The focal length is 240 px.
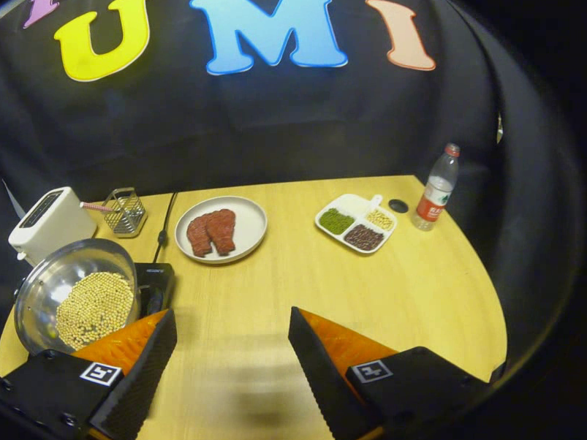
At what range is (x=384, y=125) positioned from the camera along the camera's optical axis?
60.2 centimetres

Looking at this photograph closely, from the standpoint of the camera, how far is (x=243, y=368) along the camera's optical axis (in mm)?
279

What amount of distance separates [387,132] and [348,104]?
0.155 metres

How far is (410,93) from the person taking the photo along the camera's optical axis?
0.539 meters

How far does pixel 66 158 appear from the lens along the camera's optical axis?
0.459 metres

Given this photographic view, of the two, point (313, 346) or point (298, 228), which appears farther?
point (298, 228)

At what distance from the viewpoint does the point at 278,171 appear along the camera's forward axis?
0.653 m

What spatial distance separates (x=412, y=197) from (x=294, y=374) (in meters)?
0.569

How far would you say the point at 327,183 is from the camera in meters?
0.670

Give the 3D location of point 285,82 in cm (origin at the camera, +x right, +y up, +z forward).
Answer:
(0.3, 37.5, 48.6)

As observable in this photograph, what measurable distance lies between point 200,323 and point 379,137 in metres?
0.685

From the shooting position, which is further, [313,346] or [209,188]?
[209,188]

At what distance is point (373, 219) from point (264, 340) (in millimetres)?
365

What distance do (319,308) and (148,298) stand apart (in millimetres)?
280

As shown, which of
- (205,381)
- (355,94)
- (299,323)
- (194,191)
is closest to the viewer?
(299,323)

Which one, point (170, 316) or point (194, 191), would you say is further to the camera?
point (194, 191)

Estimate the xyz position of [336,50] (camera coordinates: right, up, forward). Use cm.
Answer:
(14.7, 46.8, 44.1)

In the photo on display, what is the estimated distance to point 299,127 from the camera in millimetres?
575

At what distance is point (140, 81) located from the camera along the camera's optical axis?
0.393 metres

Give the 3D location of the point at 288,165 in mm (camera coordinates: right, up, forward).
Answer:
(-10, 172, 647)

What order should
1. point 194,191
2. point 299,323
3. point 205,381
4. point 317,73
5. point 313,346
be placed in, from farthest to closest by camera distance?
1. point 194,191
2. point 317,73
3. point 205,381
4. point 299,323
5. point 313,346

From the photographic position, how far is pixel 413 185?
668 millimetres

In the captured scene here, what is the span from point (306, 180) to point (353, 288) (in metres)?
0.401
